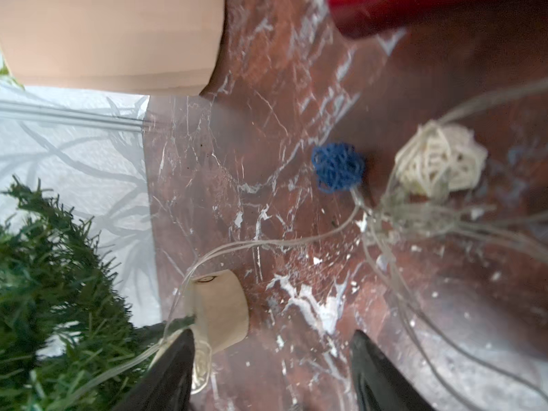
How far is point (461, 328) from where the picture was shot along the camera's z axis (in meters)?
0.107

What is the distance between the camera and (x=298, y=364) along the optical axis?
19.9 cm

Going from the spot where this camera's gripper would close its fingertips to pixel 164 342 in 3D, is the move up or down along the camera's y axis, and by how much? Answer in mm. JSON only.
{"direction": "down", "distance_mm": 71}

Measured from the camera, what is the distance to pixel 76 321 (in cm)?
17.4

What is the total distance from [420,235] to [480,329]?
0.043 meters

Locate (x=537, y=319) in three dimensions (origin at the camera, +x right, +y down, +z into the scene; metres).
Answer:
(0.100, 0.040, 0.089)

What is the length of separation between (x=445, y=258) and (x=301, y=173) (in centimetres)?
10.5

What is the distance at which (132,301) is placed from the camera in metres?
0.690

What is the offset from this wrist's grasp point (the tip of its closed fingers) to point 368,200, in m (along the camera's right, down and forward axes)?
(0.058, -0.054, 0.045)

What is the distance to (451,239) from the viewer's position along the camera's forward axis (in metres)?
0.108

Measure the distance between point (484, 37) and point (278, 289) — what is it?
19.9 cm

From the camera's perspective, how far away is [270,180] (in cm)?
21.5

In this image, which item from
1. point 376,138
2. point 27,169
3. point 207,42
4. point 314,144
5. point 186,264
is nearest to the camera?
point 376,138

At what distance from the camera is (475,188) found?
10.1 centimetres

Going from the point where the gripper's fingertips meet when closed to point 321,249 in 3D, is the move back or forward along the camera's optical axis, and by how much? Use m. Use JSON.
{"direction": "forward", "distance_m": 0.077}

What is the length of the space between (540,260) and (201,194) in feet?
1.127

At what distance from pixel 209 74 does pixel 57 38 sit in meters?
0.141

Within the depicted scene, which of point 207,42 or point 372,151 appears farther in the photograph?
point 207,42

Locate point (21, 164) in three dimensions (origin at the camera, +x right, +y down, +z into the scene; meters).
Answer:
(-0.670, -0.101, 0.600)

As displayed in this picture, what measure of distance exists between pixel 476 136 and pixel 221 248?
0.273 meters

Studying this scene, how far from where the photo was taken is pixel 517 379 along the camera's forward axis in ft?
0.308

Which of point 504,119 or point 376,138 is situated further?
point 376,138

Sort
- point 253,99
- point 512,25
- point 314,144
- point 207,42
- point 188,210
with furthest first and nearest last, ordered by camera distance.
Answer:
point 188,210 → point 207,42 → point 253,99 → point 314,144 → point 512,25

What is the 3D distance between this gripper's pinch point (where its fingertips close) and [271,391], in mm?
187

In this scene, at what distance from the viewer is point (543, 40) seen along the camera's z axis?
84 mm

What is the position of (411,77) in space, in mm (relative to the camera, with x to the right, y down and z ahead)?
(69, -60, 117)

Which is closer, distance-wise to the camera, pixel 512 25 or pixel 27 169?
pixel 512 25
